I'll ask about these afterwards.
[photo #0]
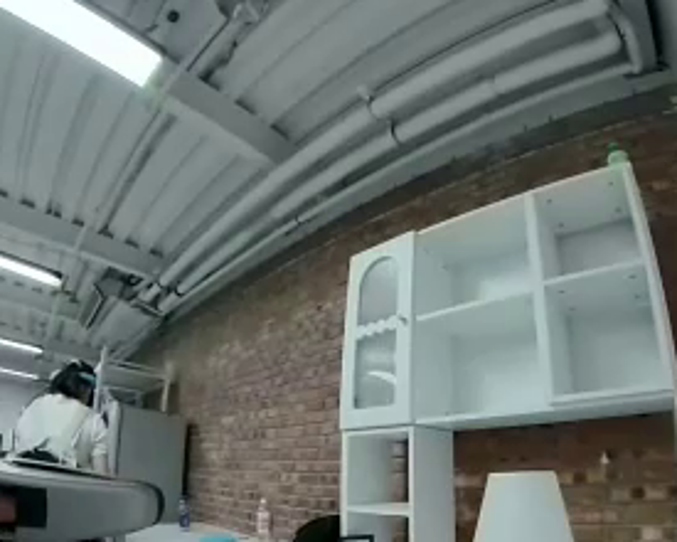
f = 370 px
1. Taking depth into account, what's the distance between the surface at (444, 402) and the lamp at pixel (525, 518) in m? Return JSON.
{"result_m": 0.59}
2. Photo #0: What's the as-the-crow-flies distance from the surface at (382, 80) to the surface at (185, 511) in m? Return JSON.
{"result_m": 2.55}
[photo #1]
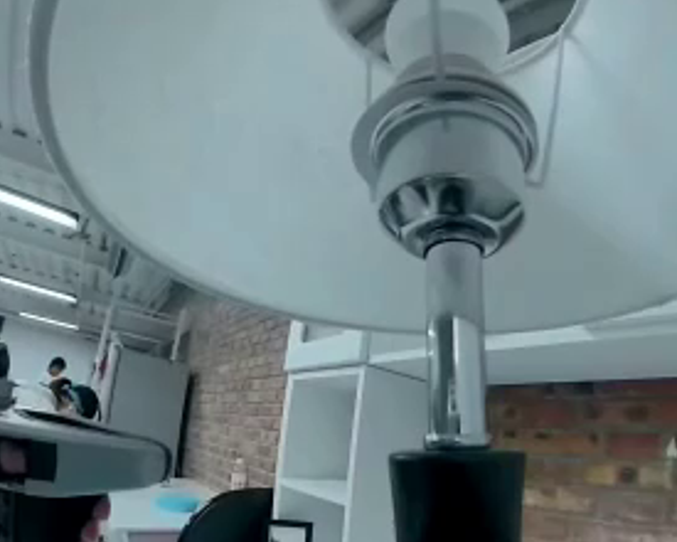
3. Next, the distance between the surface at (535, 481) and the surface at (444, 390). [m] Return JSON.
{"result_m": 0.69}
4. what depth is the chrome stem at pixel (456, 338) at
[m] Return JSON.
{"result_m": 0.10}
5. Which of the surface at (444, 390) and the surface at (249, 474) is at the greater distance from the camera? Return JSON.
{"result": "surface at (249, 474)"}
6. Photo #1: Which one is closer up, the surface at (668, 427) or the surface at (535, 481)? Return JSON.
{"result": "surface at (668, 427)"}
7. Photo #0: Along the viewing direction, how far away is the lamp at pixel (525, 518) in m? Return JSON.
{"result_m": 0.50}
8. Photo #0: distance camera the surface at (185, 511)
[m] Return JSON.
{"result_m": 1.93}
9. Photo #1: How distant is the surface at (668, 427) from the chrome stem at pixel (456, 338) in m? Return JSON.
{"result_m": 0.63}
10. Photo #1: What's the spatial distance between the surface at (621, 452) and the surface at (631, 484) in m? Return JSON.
{"result_m": 0.06}
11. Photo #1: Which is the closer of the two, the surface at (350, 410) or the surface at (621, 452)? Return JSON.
{"result": "surface at (621, 452)"}
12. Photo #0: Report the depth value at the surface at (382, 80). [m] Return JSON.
{"result_m": 1.90}
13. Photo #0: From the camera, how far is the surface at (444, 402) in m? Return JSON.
{"result_m": 1.09}
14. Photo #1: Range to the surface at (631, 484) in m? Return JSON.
{"result_m": 0.42}
